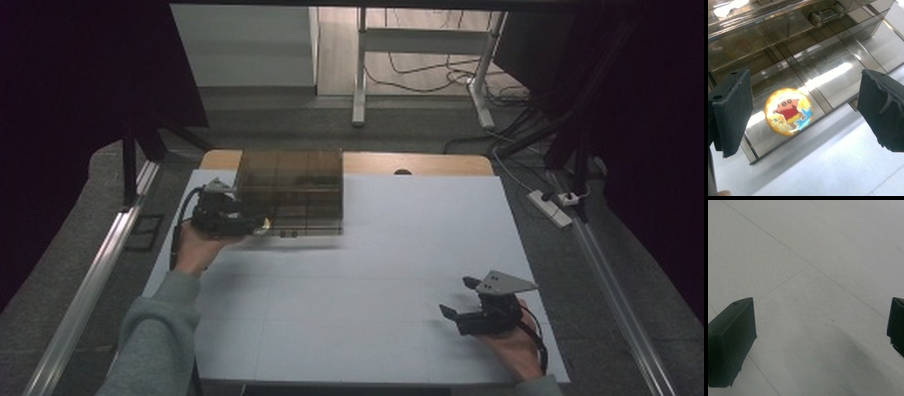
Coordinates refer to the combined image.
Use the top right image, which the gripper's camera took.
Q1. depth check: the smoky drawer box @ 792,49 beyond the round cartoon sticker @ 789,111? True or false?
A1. true

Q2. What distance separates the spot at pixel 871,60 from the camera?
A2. around 251mm

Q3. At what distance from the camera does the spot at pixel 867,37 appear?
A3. around 268mm

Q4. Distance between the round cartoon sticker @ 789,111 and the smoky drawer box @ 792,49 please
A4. around 112mm

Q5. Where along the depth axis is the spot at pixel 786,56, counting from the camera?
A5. around 230mm

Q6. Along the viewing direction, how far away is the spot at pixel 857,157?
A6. around 188mm

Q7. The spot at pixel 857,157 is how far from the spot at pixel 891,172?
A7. around 36mm

